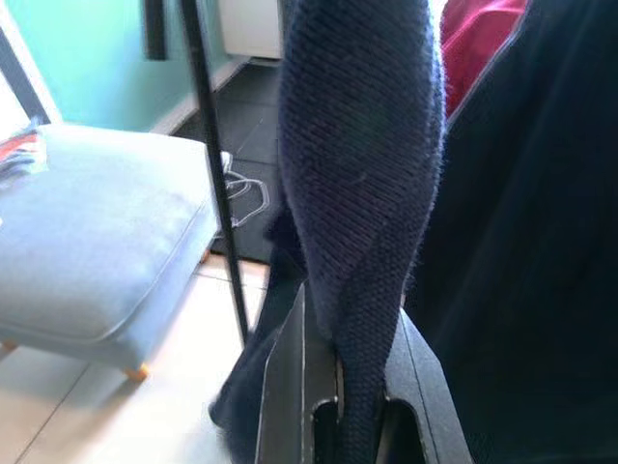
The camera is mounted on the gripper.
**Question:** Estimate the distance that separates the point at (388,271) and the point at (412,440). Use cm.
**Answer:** around 2.7 centimetres

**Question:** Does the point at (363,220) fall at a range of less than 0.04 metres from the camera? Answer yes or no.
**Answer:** no

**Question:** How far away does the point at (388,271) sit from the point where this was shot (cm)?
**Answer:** around 6.2 centimetres

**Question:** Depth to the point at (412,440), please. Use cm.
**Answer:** around 6.2 centimetres

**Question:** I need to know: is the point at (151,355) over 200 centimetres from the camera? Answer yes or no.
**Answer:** no

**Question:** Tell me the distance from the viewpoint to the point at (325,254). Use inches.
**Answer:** around 2.4 inches

